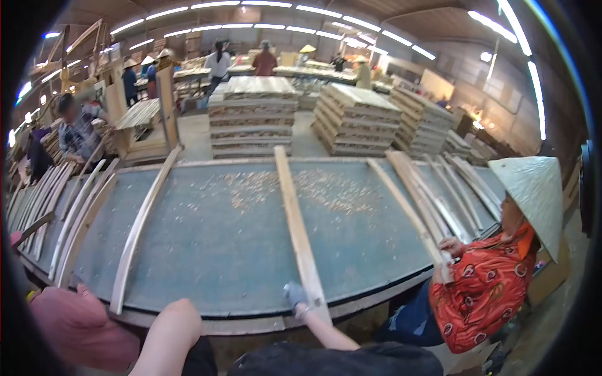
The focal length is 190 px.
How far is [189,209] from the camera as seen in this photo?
2.521 ft

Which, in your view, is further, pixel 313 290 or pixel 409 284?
pixel 409 284

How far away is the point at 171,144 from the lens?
1759mm

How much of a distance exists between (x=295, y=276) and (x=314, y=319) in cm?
22.1

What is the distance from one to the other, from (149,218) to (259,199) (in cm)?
54.0

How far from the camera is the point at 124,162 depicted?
4.699 feet

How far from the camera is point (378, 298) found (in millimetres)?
604

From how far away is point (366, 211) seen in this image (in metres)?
0.928

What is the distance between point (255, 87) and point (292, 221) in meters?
1.726

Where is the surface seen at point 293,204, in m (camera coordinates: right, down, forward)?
(-0.032, 0.062, 0.827)

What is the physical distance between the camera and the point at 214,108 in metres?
1.756

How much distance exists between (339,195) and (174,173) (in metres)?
0.904

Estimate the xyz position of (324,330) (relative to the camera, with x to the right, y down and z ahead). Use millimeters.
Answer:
(57, 347, 379)

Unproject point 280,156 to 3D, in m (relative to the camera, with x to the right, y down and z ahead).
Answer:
(-0.113, -0.185, 1.063)

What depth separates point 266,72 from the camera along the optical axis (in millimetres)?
2940

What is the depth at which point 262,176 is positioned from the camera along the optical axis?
3.304 feet

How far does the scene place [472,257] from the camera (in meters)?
0.380

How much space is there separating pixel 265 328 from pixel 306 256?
0.296m

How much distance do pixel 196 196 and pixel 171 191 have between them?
0.503 feet
